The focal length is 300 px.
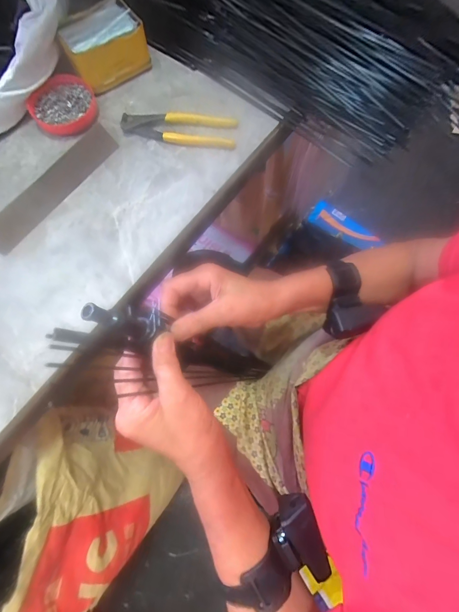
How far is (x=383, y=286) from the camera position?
1.197ft

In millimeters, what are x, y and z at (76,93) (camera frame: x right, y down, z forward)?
(-231, -320, 448)

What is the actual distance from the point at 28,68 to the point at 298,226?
101.7 centimetres

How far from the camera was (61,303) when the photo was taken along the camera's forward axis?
371 millimetres

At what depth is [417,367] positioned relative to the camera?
231 millimetres

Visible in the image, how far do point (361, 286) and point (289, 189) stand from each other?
0.750 metres

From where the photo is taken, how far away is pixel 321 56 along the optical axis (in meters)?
0.414

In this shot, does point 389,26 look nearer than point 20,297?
No

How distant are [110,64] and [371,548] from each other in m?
0.625

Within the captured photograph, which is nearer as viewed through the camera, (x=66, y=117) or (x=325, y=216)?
(x=66, y=117)

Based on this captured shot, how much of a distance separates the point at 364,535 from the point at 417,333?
154 millimetres

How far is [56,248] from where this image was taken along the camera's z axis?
396 millimetres

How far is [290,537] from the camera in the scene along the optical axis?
27.0cm

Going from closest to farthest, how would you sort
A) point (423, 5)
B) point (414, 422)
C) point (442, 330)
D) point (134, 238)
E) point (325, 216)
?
point (414, 422) < point (442, 330) < point (134, 238) < point (423, 5) < point (325, 216)

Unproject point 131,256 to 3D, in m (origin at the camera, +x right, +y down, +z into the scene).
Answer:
(-0.129, -0.066, 0.393)

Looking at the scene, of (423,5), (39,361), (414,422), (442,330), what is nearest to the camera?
(414,422)

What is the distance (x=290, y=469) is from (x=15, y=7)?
0.733 m

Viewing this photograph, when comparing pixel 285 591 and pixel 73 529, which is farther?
pixel 73 529

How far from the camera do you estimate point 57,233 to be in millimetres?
403

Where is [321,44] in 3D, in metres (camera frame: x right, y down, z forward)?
(0.128, -0.364, 0.413)

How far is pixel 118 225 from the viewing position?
403 mm

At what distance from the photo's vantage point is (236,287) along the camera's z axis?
31.4 centimetres

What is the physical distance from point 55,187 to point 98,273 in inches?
5.74
